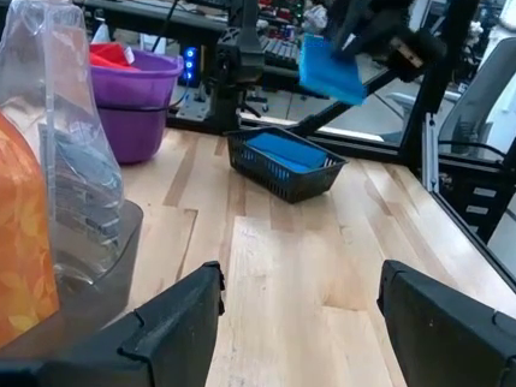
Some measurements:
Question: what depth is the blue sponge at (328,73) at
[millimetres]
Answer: Close to 391 millimetres.

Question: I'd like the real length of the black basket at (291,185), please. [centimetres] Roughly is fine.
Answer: Best guess, 17 centimetres.

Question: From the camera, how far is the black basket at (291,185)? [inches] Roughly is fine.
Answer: Around 20 inches.

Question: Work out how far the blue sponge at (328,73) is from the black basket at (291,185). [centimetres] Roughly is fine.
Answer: ~16 centimetres

